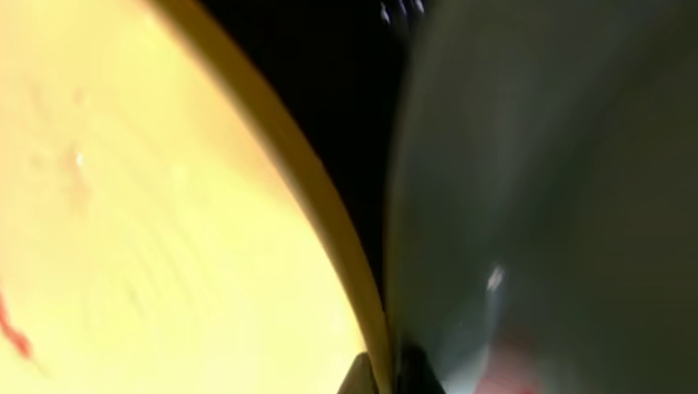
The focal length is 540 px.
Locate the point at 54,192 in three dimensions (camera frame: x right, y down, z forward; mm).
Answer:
(-60, -1, 114)

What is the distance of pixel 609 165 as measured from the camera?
8.6 cm

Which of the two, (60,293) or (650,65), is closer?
(650,65)

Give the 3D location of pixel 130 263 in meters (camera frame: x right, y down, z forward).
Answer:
(-0.045, 0.014, 0.114)

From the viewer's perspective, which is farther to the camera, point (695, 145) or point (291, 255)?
point (291, 255)

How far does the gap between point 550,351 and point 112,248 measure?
9.0 centimetres

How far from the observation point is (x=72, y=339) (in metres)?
0.129

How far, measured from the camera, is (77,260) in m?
0.120

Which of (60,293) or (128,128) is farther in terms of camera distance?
(60,293)

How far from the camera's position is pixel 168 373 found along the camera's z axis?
0.124m

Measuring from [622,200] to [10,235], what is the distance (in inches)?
4.96

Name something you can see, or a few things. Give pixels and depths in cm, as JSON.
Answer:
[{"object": "smeared white plate", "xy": [100, 233], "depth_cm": 11.4}]

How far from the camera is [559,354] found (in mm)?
99

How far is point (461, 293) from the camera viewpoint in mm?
100

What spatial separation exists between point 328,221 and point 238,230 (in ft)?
0.060

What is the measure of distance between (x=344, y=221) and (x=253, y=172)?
0.019 metres

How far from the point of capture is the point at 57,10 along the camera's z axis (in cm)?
9.7

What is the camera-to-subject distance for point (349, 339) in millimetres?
103
